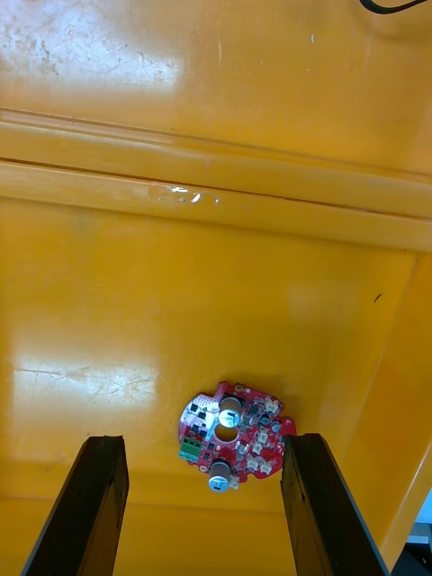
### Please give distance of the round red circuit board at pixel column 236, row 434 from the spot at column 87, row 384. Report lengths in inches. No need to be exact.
5

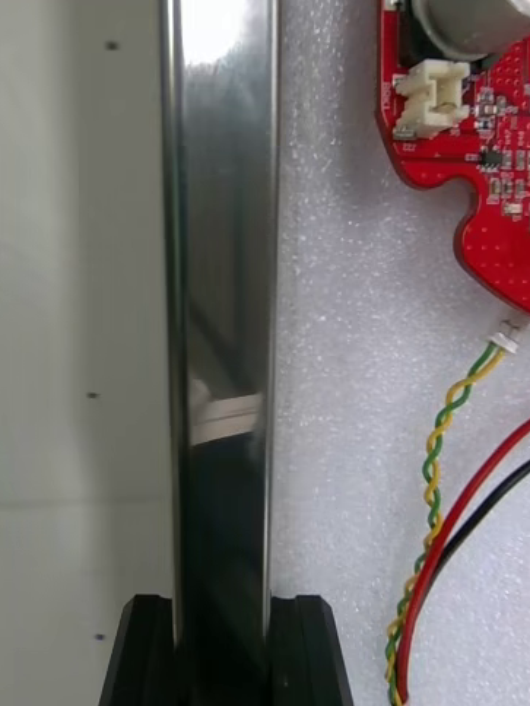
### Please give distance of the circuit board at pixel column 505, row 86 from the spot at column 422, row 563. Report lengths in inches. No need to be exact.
5

